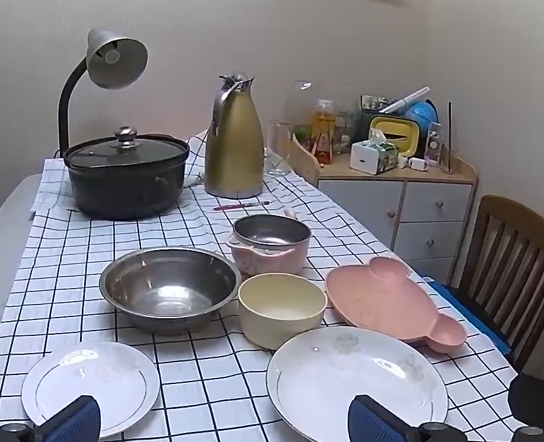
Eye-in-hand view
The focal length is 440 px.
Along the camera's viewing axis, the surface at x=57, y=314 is 54.6 centimetres out.
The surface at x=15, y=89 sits 109.5 centimetres from the camera.
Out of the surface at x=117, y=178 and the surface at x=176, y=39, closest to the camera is the surface at x=117, y=178.
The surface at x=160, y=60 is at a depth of 121.9 centimetres.
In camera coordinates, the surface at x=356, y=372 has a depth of 49.8 centimetres.
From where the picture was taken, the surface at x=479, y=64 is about 128.0 centimetres away.
